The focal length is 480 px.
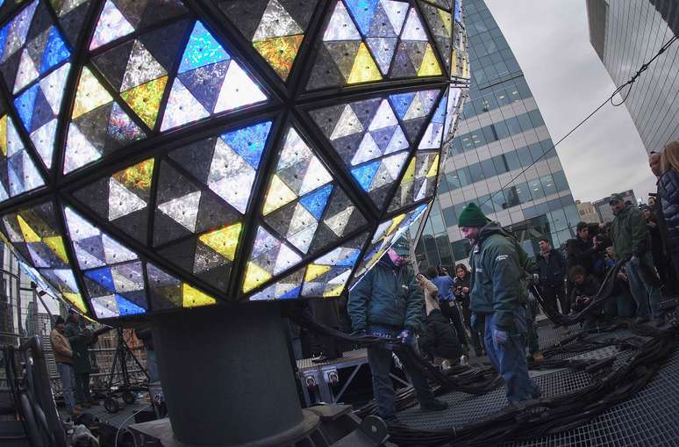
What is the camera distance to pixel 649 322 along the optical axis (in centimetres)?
623

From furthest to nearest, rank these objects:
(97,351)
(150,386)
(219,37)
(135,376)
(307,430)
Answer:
(135,376), (97,351), (150,386), (307,430), (219,37)

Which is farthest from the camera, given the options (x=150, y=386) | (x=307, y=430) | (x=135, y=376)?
(x=135, y=376)

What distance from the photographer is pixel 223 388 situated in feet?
7.93

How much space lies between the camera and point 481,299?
4453 millimetres

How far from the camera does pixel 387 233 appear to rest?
2.91 meters

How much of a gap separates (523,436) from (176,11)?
338cm

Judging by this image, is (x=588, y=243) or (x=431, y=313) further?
(x=588, y=243)

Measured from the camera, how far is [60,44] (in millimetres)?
1814

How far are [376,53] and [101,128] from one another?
46.7 inches

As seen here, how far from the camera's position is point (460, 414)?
14.9 feet

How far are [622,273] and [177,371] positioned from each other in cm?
721

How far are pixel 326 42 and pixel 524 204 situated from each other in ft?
137

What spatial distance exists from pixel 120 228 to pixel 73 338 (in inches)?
279

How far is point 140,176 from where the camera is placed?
1960 millimetres

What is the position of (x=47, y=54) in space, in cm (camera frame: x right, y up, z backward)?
(-113, 65, -186)

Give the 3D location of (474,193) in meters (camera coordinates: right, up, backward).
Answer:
(11.79, 2.61, -41.84)

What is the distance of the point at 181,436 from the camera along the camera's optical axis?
8.28 ft

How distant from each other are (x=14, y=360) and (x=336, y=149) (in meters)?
1.70

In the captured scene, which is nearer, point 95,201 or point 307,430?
point 95,201

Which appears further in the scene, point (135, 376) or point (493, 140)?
point (493, 140)

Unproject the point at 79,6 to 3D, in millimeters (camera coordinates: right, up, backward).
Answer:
(-946, 788, -1737)

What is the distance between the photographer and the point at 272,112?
6.39ft
